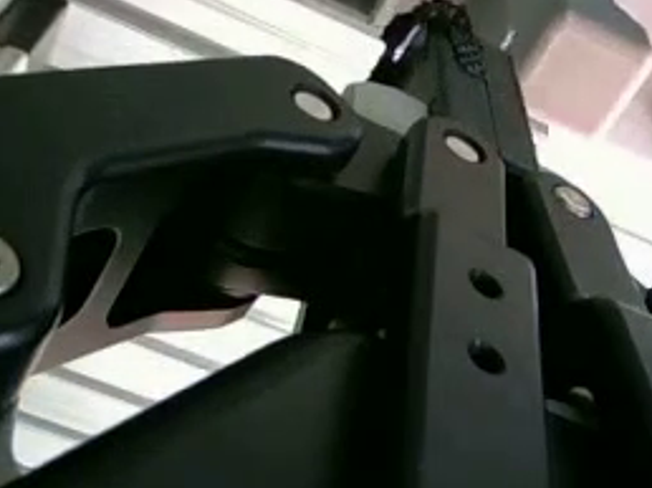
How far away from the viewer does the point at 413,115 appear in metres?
0.14

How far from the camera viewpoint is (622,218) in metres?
0.43

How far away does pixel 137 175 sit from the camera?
0.10 m

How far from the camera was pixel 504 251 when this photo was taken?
10.2 centimetres

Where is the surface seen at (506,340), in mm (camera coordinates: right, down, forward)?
(16, 8, 89)

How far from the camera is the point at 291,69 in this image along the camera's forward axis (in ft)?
0.39

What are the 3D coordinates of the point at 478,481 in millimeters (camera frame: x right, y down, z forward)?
(11, 17, 73)

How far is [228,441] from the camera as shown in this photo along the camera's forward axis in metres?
0.08

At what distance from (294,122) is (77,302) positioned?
0.097ft

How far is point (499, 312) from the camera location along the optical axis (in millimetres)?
93

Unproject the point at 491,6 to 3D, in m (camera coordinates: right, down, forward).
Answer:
(0.061, -0.088, 0.360)

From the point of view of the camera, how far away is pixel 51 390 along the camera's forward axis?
507mm

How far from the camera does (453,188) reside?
0.11 m

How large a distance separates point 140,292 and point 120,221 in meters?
0.01

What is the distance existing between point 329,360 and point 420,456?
0.02 meters
